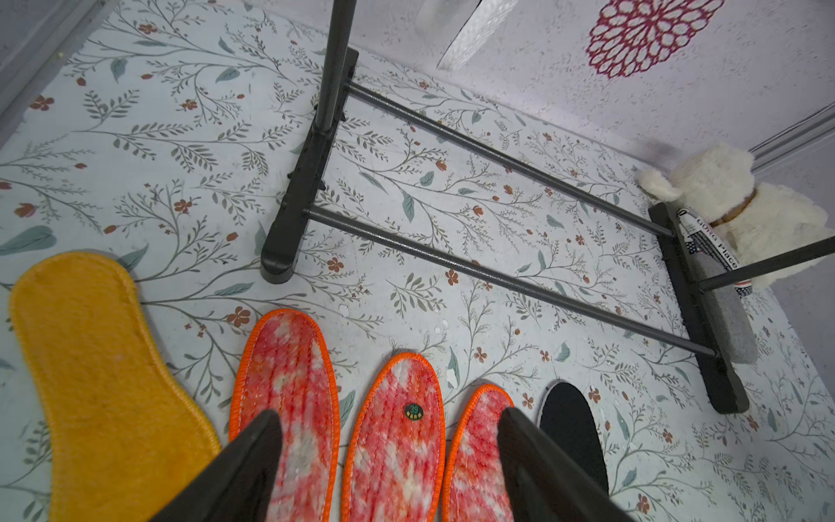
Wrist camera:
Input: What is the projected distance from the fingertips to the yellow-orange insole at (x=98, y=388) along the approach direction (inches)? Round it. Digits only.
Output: 3
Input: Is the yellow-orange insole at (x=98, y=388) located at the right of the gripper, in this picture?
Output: no
